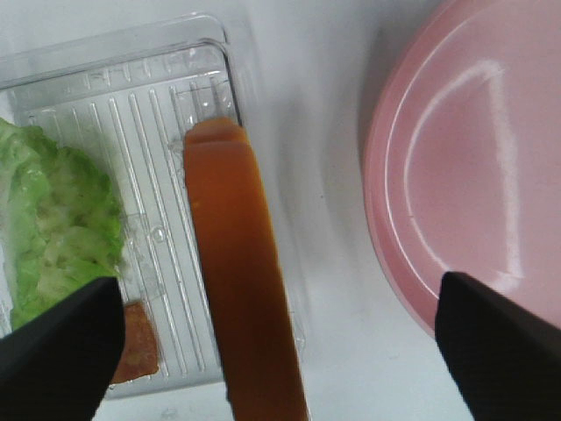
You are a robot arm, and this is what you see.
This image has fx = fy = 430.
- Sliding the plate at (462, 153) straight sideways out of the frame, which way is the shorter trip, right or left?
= right
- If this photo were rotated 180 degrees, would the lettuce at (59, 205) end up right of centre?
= yes
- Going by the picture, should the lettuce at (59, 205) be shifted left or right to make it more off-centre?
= left
